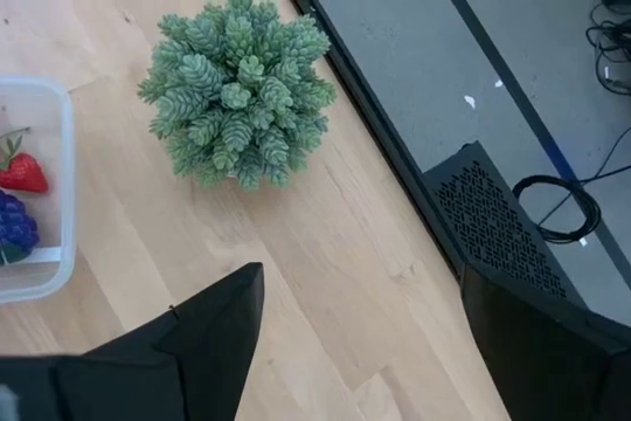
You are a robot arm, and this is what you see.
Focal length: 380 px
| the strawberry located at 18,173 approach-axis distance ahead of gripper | 0.199 m |
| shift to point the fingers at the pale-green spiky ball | 0.070 m to the left and 0.044 m up |
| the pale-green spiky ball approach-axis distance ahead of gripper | 0.165 m |
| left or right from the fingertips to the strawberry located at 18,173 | left |
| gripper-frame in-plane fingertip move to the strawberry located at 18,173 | 0.261 m to the left and 0.021 m down |
